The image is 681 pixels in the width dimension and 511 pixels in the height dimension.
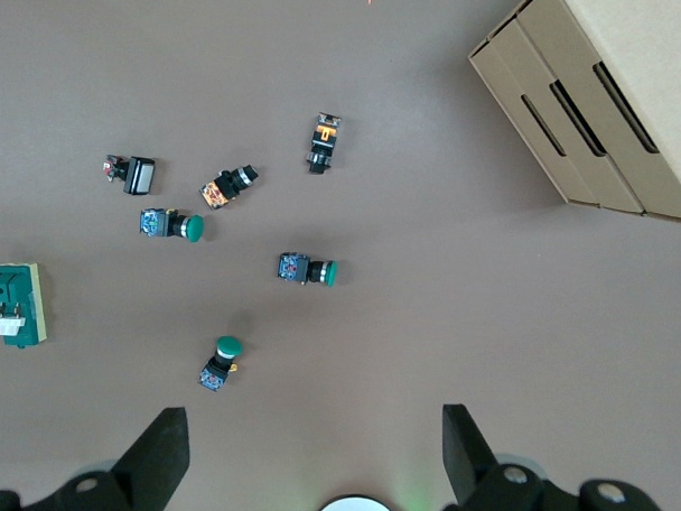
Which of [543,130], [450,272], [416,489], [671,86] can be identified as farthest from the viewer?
[416,489]

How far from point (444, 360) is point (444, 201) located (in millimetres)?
237

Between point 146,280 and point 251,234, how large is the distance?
0.175 m

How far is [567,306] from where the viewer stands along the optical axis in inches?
24.52

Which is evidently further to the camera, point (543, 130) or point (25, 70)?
point (25, 70)

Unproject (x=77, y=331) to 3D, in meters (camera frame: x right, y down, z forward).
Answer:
(-0.402, 0.116, 0.661)

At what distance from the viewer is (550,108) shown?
45.3 cm

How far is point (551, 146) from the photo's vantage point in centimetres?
51.3

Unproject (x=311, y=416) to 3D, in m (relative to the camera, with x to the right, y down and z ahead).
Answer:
(-0.044, 0.251, 0.675)

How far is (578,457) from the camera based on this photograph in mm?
671

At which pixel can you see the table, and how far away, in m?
(315, 451), 0.687 m

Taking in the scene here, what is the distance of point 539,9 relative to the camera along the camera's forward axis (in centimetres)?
35.6

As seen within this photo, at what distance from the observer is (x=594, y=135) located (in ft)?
1.362

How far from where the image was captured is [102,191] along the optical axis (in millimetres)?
616

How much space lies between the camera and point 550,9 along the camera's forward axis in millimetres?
342

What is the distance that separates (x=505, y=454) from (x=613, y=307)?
0.279 meters

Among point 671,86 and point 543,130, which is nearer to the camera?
point 671,86

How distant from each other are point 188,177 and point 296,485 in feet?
1.679
